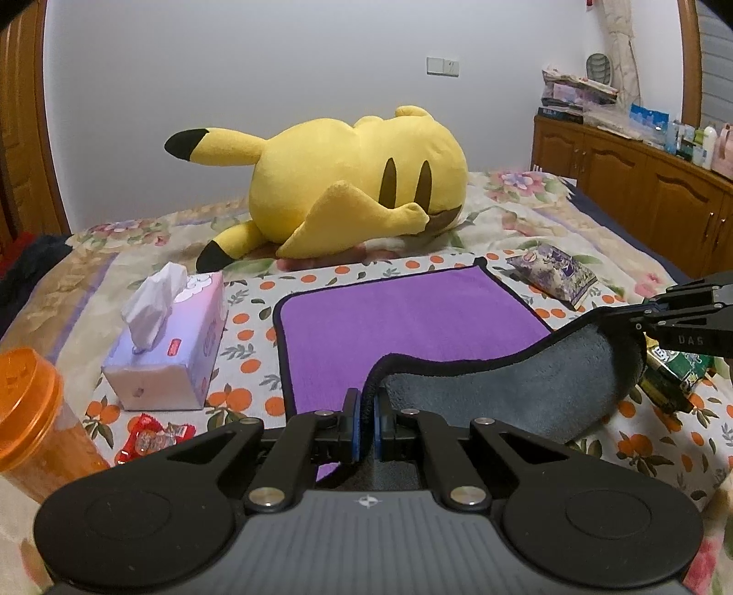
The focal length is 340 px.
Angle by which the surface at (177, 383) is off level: 87°
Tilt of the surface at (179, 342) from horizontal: 10°
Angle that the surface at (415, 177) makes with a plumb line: 18°
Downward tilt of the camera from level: 32°
